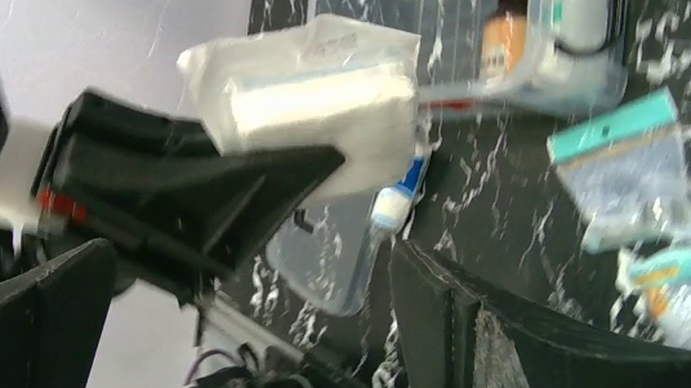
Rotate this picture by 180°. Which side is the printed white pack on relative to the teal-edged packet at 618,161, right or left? right
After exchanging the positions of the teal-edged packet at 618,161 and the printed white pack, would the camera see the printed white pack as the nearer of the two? no
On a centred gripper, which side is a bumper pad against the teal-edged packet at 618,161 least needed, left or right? left
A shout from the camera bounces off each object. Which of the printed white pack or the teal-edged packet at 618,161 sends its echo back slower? the teal-edged packet
